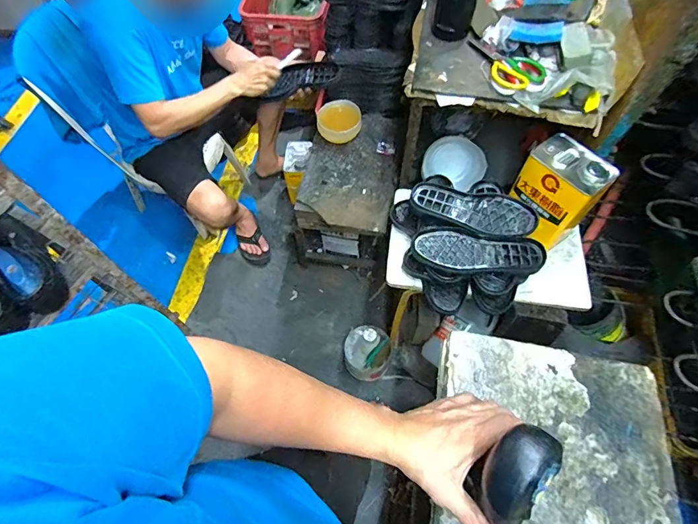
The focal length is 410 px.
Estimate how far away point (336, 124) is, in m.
1.367
